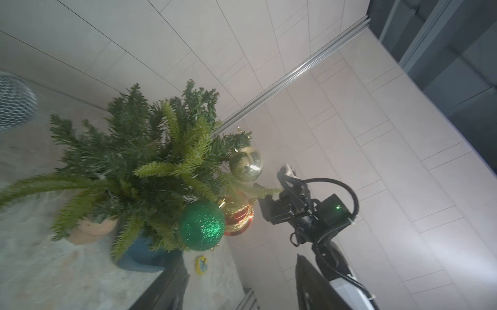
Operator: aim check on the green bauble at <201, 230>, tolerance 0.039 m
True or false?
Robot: false
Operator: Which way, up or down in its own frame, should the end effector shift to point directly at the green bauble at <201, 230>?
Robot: down
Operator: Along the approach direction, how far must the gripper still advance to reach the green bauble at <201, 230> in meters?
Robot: 0.070 m
